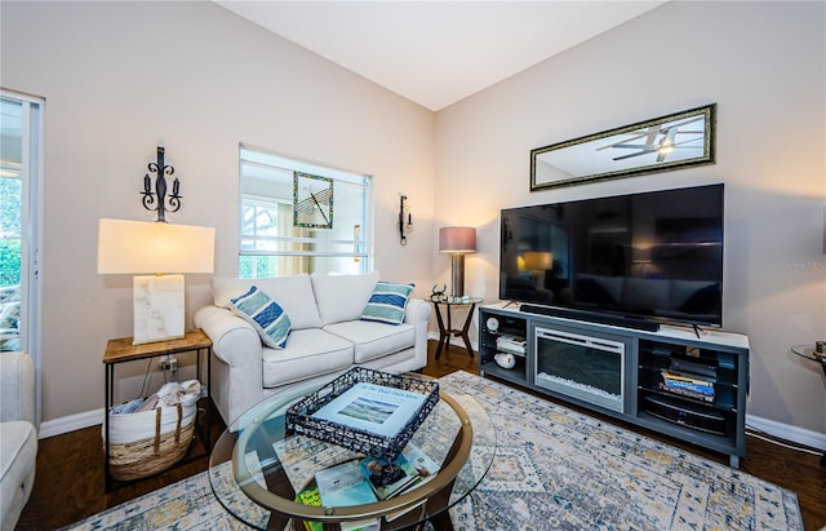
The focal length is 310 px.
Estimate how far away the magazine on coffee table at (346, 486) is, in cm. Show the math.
Edge pixels: (319, 494), (369, 481)
Real span ≈ 15.8 cm
Span in the image = sqrt((369 - 319)^2 + (494 - 481)^2) = 52 px
Depth = focal length * real span / span in the image = 310 * 15.8 / 52 = 94.2 cm
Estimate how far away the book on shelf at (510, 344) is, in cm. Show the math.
Edge pixels: (495, 341), (526, 348)
Real span ≈ 25.7 cm
Span in the image = sqrt((526 - 495)^2 + (348 - 341)^2) = 32 px
Depth = focal length * real span / span in the image = 310 * 25.7 / 32 = 249.0 cm
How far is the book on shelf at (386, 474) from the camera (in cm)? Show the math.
Edge pixels: (372, 490), (415, 467)
Real span ≈ 15.2 cm
Span in the image = sqrt((415 - 372)^2 + (490 - 467)^2) = 49 px
Depth = focal length * real span / span in the image = 310 * 15.2 / 49 = 96.2 cm
